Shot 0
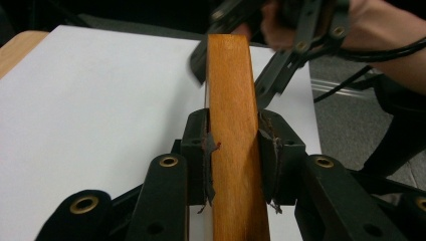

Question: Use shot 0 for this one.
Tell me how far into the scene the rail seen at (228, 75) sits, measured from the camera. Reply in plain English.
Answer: The rail seen at (228, 75) lies at roughly 4.1 in from the camera.

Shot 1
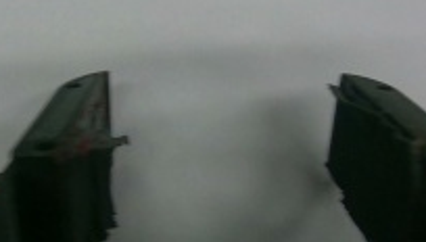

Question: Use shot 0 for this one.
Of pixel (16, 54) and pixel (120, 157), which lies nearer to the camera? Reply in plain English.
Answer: Out of pixel (16, 54) and pixel (120, 157), closest to the camera is pixel (120, 157).

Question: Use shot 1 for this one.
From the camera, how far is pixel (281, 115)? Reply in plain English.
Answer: The distance from the camera to pixel (281, 115) is 4.8 in.

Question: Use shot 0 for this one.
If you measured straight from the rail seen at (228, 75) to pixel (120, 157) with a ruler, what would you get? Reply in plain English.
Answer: A string stretched from the rail seen at (228, 75) to pixel (120, 157) would measure 8.9 in.

